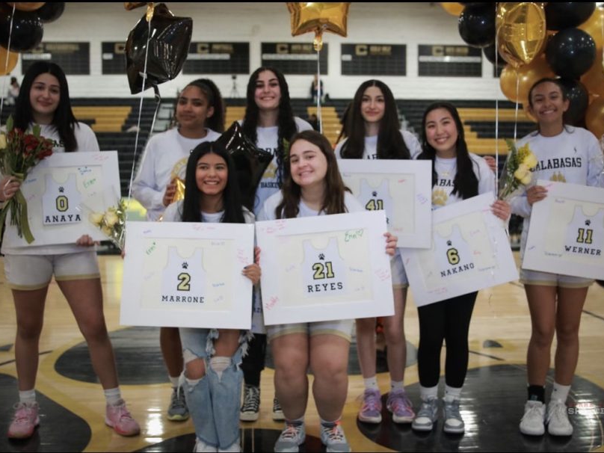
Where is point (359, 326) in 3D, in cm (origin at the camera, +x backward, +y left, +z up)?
(-288, -26, -45)

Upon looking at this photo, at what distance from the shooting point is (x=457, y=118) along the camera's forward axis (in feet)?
8.94

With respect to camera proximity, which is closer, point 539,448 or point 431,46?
point 539,448

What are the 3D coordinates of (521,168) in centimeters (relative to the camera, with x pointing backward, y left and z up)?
(-257, -88, 23)

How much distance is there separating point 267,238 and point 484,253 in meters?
0.93

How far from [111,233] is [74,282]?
0.32 metres

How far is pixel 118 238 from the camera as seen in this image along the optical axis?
253 cm

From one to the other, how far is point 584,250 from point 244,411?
64.7 inches

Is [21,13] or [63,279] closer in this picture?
[63,279]

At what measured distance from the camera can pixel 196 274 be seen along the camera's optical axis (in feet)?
7.69

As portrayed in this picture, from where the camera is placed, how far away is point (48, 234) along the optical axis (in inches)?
102

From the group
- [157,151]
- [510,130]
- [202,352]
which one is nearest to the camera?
[202,352]

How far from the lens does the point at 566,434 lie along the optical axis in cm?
266

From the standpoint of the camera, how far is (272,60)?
16.0m

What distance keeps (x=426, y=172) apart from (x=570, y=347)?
1.00 m

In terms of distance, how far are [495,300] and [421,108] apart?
10.9 meters

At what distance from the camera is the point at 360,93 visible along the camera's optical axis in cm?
281

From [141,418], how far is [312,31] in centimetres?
205

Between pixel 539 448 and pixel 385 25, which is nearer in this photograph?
pixel 539 448

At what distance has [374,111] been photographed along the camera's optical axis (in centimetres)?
278

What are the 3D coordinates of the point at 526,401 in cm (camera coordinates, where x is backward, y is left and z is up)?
(-297, -104, -81)

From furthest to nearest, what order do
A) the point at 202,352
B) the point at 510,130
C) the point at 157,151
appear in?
the point at 510,130 → the point at 157,151 → the point at 202,352

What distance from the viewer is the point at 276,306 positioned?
7.80 ft
